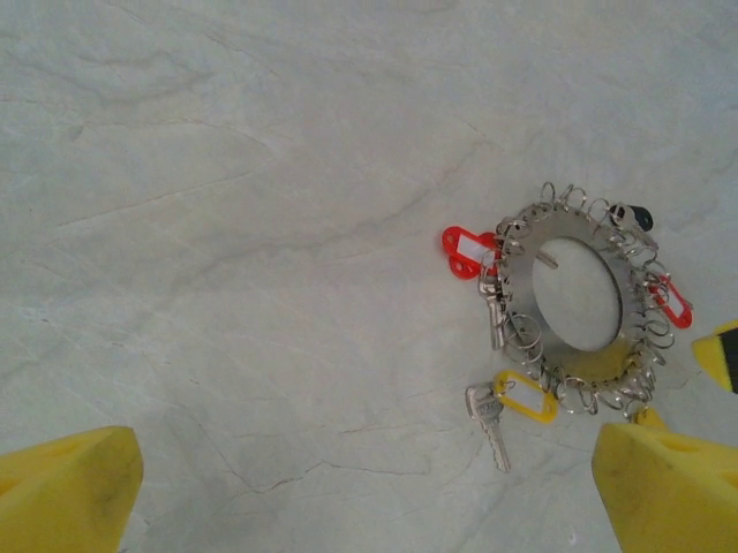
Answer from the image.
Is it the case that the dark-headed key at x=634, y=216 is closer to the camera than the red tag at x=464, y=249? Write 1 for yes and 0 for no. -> 0
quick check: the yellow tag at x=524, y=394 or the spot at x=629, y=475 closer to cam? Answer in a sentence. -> For the yellow tag at x=524, y=394 versus the spot at x=629, y=475, closer to the camera is the spot at x=629, y=475.
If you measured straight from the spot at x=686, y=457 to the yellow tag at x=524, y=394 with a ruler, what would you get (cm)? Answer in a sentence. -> The Euclidean distance from the spot at x=686, y=457 to the yellow tag at x=524, y=394 measures 22.0 centimetres.
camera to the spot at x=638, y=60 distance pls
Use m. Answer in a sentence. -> Looking through the camera, the spot at x=638, y=60 is about 0.461 metres away.
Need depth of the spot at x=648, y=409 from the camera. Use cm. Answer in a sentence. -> The estimated depth of the spot at x=648, y=409 from the camera is 31.7 centimetres.
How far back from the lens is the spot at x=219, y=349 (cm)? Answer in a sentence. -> The z-distance from the camera to the spot at x=219, y=349 is 22.8 centimetres.
